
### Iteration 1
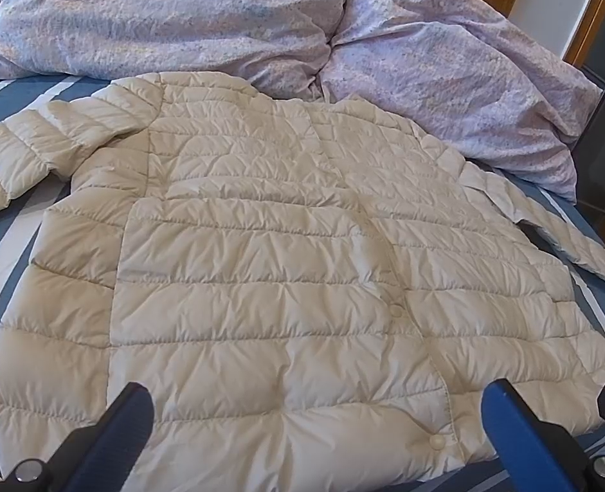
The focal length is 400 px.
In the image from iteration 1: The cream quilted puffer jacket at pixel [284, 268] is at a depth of 28 cm.
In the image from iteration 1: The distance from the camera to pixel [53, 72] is 52 cm.

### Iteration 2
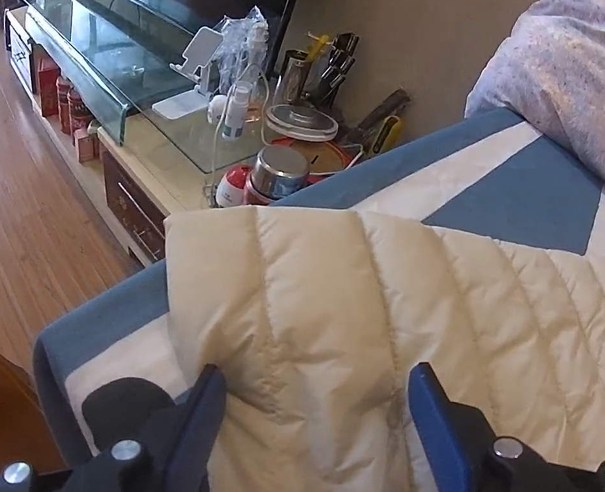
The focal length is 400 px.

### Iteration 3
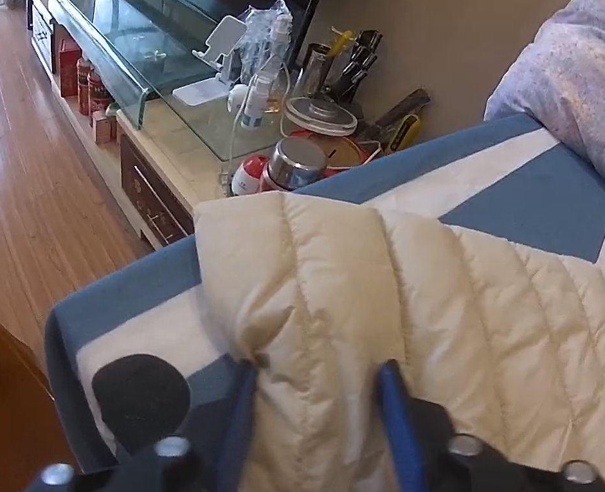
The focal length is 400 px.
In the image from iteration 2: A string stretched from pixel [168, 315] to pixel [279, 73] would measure 71 cm.

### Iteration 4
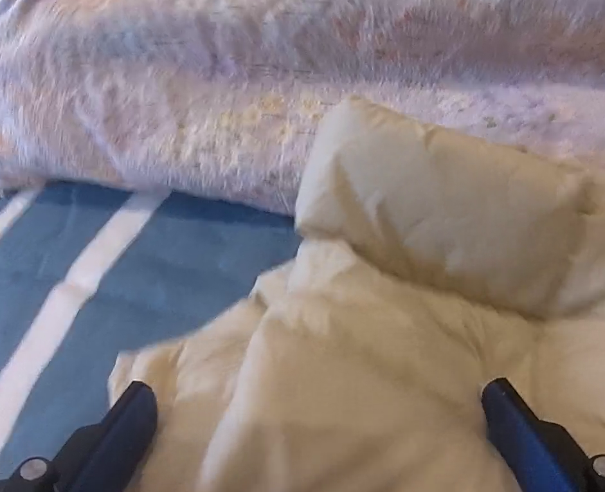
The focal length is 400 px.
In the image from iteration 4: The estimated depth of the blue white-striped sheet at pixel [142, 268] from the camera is 19 cm.
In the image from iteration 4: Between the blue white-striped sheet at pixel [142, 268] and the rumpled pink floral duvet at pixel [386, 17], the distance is 17 cm.
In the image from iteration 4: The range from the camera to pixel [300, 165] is 17 cm.
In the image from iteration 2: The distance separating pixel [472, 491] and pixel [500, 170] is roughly 29 cm.
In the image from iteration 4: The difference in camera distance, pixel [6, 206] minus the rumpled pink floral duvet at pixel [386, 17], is 11 cm.
